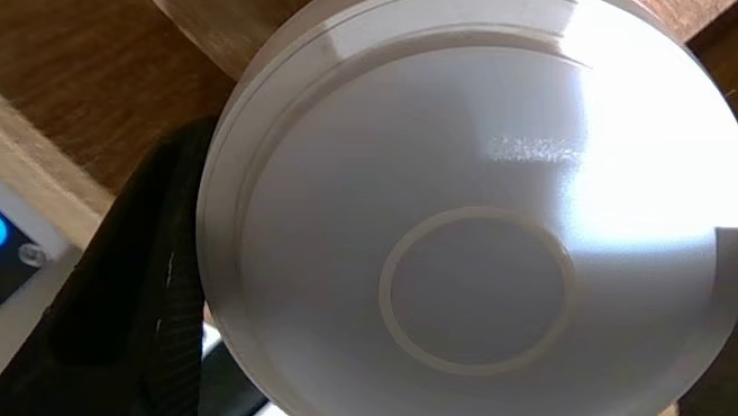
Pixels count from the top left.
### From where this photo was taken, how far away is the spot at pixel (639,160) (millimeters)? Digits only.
85

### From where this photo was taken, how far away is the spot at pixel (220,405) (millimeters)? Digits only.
328

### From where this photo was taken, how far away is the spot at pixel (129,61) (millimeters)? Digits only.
242

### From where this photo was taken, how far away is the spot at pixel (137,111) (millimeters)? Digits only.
230

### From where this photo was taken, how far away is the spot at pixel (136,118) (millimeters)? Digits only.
226

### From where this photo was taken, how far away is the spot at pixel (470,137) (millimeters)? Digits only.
84

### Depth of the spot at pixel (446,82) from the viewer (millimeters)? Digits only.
82

